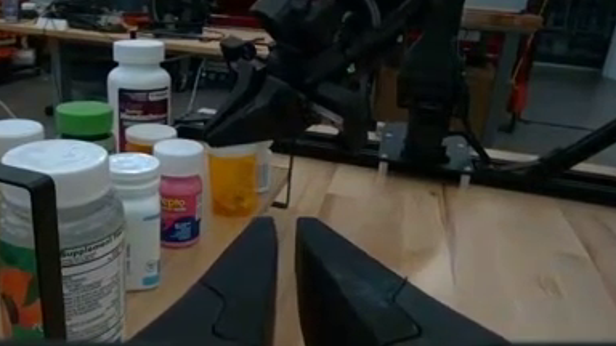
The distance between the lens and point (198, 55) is 220 centimeters.
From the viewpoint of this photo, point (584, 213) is 68 centimeters away.
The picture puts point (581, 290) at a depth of 51 centimeters.
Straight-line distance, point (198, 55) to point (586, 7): 389 centimeters.
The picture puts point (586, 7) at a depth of 469 centimeters.
